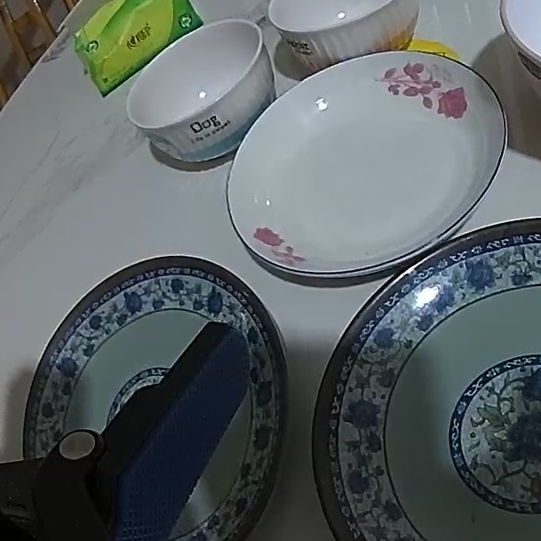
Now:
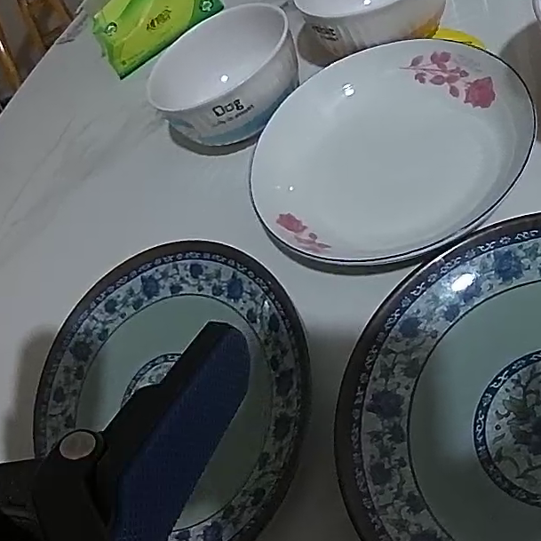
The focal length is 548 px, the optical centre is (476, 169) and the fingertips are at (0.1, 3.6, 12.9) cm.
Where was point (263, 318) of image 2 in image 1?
[242, 331]
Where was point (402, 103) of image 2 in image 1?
[376, 115]
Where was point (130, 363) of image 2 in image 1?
[115, 378]
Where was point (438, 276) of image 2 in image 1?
[411, 287]
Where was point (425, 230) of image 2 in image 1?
[399, 240]
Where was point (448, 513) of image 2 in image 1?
[426, 521]
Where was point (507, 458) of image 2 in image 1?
[483, 465]
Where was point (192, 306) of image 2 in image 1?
[175, 320]
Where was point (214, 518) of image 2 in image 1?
[200, 528]
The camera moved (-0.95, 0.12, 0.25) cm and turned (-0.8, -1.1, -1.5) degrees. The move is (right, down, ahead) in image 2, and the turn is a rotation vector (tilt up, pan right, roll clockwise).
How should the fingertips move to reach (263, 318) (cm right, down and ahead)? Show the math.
Match in image 1: (242, 331)
Lens distortion: too large to triangulate
Depth ~ 26.3 cm
Right of the camera ~ -11.1 cm
Down from the camera ~ 7.8 cm
Offset = (right, down, depth) - fingertips = (-11.1, 7.8, 26.3) - (0.1, 3.6, 12.9) = (-11.2, 4.2, 13.4) cm
Between the fingers? no
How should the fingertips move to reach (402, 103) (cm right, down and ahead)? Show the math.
Match in image 1: (376, 115)
Lens distortion: small
With the camera's turn undone = (376, 115) rotated by (0.8, 1.1, 1.5) degrees = (388, 105)
Parallax in x = 388 - 402 = -14 px
Pixels from centre = 388 - 476 = -88 px
Depth = (focal length * move right - pixels from centre * move ahead) / parallax = (548 * (-0.95) - (-88) * 0.25) / (-14) = (-520.6 - (-22)) / (-14) = -498.6 / (-14) = 35.6 cm
Right of the camera = (x - centre x) * depth / focal length = (402 - 476) * 35.6 / 548 = -4.8 cm
Down from the camera = (y - centre y) * depth / focal length = (103 - 169) * 35.6 / 548 = -4.3 cm
Offset = (right, down, depth) - fingertips = (-4.8, -4.3, 35.6) - (0.1, 3.6, 12.9) = (-4.9, -7.9, 22.7) cm
Between the fingers? no
